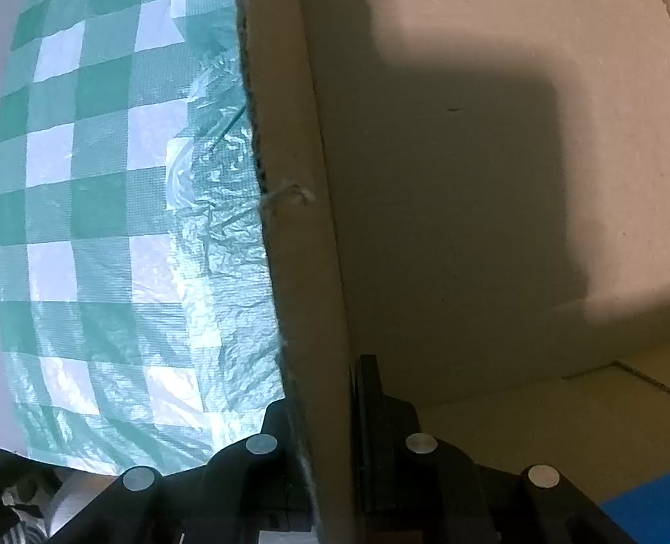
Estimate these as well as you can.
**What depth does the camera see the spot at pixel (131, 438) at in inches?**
6.9

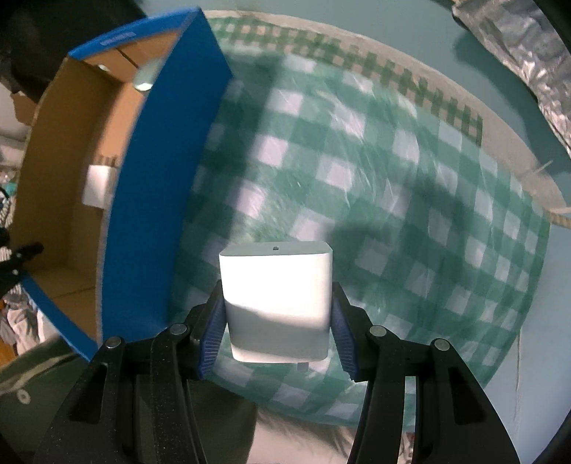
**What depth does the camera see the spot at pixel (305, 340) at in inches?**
3.8

